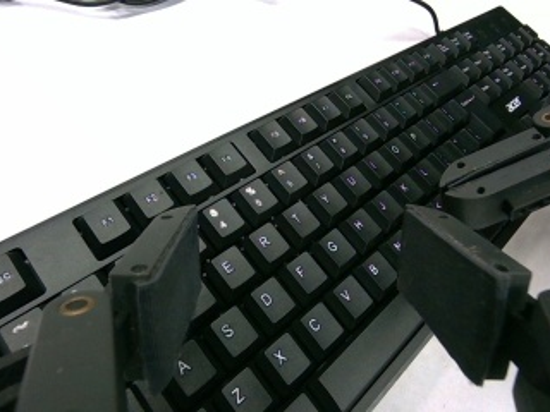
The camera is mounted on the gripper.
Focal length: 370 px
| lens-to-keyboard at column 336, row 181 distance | 180 millimeters |
